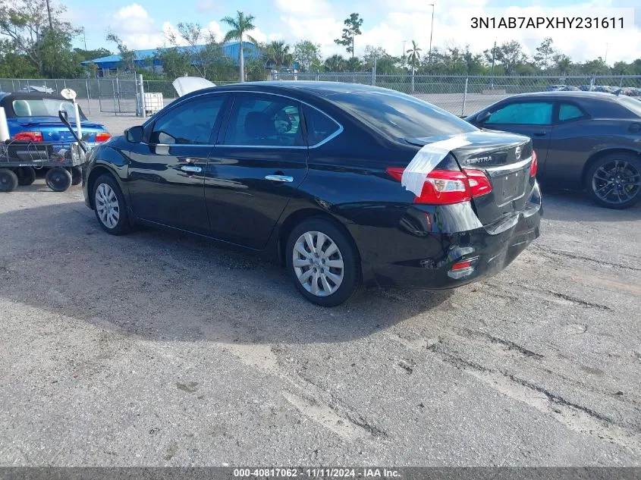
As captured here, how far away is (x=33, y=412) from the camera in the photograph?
299cm

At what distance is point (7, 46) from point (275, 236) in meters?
55.1

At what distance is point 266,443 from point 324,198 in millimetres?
1882

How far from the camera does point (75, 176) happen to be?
9195 millimetres

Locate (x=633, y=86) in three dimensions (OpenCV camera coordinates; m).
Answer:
(11.10, -5.43, 19.22)

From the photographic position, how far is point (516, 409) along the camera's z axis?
3023 millimetres

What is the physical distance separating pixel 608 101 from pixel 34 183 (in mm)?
9388

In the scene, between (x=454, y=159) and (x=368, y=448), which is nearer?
(x=368, y=448)

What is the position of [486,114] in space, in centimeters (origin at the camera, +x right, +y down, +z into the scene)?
(276, -209, 899)

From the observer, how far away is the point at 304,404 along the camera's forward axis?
3.07 m

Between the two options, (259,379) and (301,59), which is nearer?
(259,379)

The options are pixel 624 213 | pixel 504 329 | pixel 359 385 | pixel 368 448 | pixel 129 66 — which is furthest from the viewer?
pixel 129 66

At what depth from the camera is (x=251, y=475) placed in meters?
2.55

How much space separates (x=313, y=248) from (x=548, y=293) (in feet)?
6.81

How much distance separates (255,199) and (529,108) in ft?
19.2

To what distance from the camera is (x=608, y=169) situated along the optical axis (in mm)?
7715

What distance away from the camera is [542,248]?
5883mm

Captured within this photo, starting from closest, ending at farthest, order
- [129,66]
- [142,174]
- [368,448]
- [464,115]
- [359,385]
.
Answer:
[368,448]
[359,385]
[142,174]
[464,115]
[129,66]

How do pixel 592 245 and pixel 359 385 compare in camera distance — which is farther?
pixel 592 245

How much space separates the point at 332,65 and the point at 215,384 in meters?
62.2

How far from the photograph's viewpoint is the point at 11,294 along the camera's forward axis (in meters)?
4.60

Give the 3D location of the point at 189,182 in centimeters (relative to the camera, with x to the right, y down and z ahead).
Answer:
(-123, -54, 507)

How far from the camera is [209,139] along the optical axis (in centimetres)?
496
